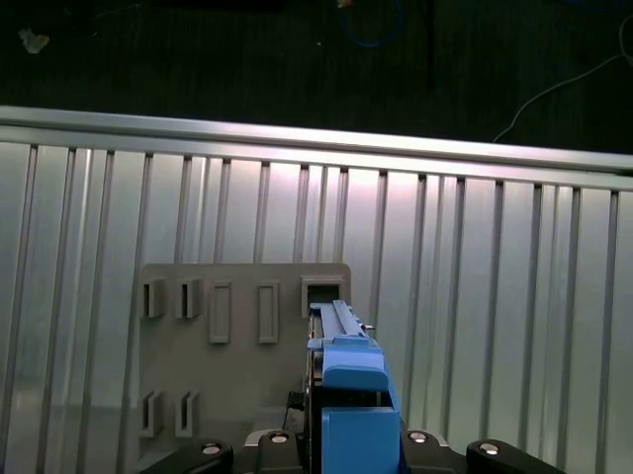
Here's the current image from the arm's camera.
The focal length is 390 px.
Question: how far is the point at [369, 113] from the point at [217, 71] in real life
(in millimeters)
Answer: The distance is about 497 mm.

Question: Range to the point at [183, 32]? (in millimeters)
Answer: About 1237 mm from the camera.

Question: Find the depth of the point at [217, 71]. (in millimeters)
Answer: I'd say 1227 mm.

